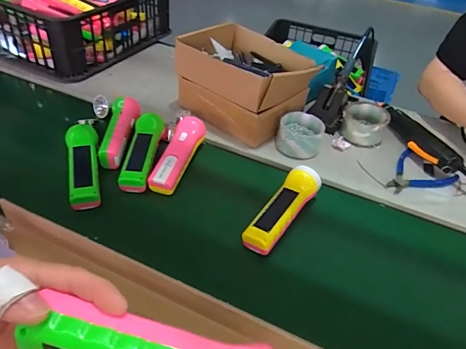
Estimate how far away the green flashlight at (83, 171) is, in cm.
59.0
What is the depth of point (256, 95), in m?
0.666
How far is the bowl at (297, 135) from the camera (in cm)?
68.7
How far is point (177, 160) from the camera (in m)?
0.614
